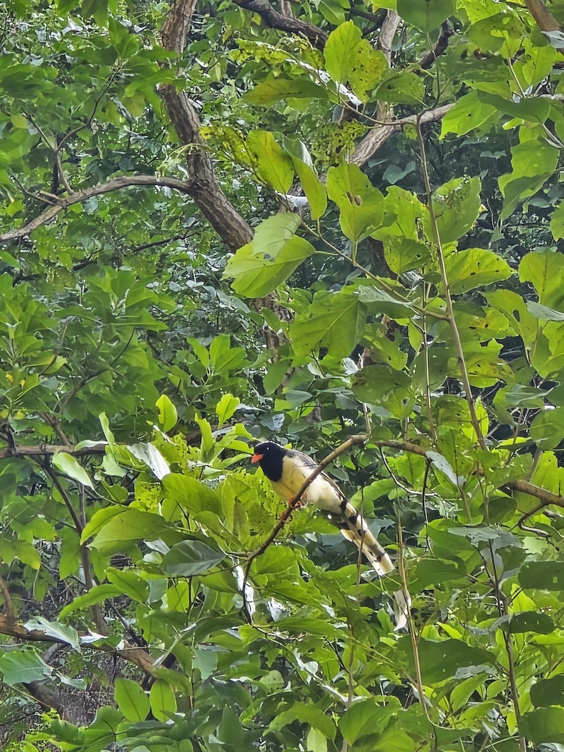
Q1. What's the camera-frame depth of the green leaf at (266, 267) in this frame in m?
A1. 2.61 meters

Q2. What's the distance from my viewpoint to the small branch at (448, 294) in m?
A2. 2.65 meters

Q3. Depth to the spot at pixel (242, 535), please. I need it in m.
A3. 2.62 meters

